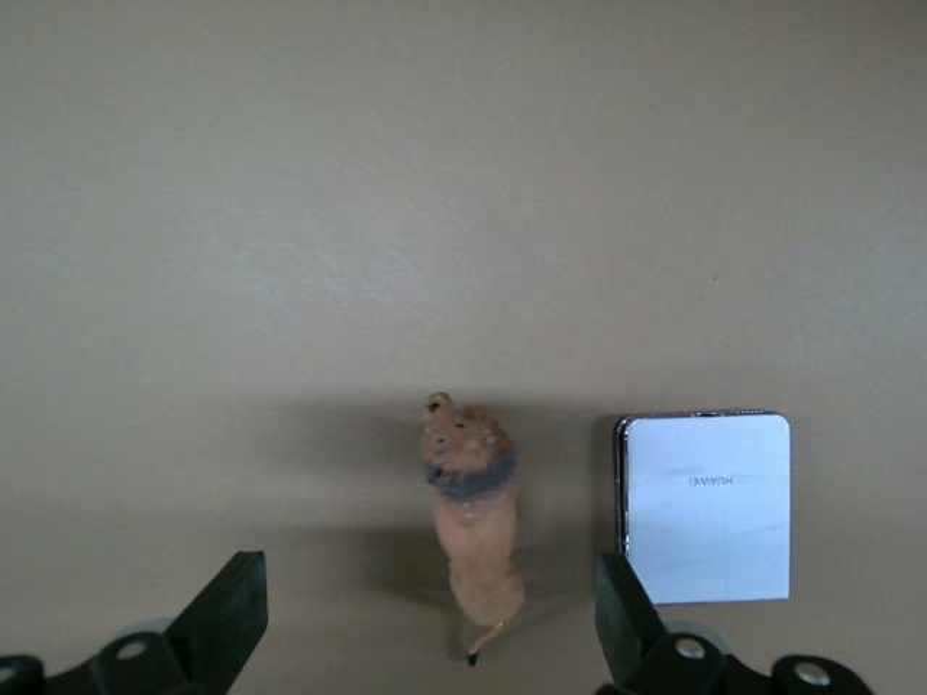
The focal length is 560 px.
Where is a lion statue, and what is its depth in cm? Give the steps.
Position in the image: (471, 513)
Edges: (436, 531), (518, 516)
Size in the image = sqrt((518 - 436)^2 + (531 - 516)^2) = 83 px
Physical size ≈ 3.1 cm
Distance from the camera = focal length * physical size / size in the image = 560 * 3.1 / 83 = 20.9 cm
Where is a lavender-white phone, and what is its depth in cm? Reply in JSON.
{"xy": [709, 507], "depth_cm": 25.3}
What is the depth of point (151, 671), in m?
0.097
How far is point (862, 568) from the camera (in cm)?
27.0
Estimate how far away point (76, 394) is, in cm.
24.1
